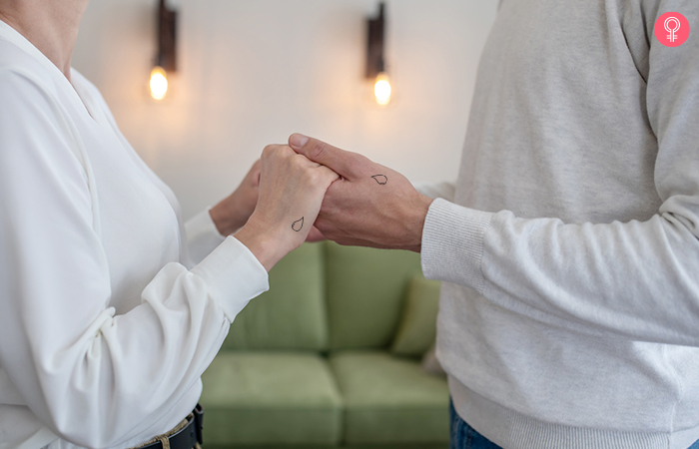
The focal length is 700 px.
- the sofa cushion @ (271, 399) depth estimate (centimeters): 274
